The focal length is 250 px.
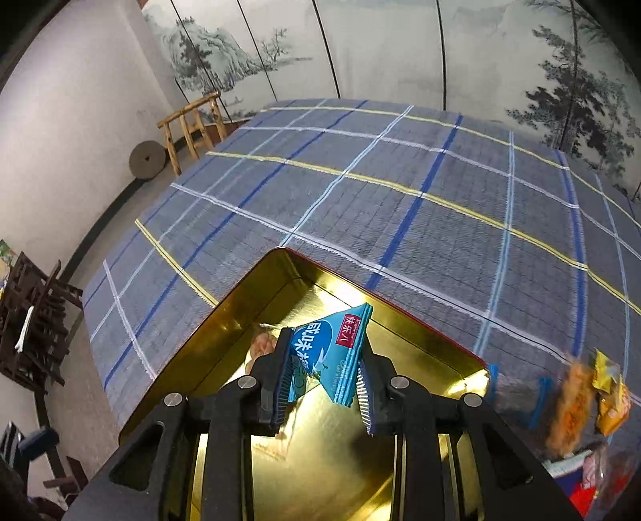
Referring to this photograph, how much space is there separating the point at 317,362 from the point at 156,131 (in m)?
3.325

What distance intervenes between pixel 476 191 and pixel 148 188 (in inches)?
118.06

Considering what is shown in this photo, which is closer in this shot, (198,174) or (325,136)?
(325,136)

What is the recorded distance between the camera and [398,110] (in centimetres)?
39.3

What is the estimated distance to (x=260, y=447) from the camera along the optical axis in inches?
5.90

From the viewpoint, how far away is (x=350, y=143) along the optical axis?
343mm

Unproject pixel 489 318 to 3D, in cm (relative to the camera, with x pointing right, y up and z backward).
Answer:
(13.7, -3.8, -16.5)

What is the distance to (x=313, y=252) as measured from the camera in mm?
240

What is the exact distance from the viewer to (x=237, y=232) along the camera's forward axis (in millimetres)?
285

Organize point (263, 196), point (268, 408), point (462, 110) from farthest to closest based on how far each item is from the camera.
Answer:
point (462, 110), point (263, 196), point (268, 408)

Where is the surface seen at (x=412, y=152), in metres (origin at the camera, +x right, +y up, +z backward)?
(0.127, 0.166, -0.300)

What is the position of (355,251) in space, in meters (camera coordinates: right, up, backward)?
(0.032, 0.019, -0.230)

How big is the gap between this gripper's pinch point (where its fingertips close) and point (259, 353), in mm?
68

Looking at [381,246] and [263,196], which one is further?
[263,196]

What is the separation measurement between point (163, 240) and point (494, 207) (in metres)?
0.451

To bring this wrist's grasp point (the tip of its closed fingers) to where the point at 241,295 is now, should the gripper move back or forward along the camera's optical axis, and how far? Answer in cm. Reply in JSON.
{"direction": "forward", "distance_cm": 5.0}

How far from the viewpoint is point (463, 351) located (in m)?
0.116

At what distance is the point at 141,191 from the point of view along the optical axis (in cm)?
220.4

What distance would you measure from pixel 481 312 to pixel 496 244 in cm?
7.8

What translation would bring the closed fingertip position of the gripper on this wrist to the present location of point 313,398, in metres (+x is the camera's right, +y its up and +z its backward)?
(-0.007, -0.058, -0.037)

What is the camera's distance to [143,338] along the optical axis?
23.2 centimetres

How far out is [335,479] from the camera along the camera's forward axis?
0.420 feet

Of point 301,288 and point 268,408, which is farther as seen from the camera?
point 301,288

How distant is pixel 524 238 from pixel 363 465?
257 millimetres

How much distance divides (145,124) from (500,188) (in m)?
3.294

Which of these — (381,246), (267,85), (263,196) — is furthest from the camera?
(267,85)

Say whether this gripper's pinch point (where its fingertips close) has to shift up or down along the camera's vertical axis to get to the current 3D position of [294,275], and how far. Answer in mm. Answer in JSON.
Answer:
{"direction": "up", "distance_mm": 33}
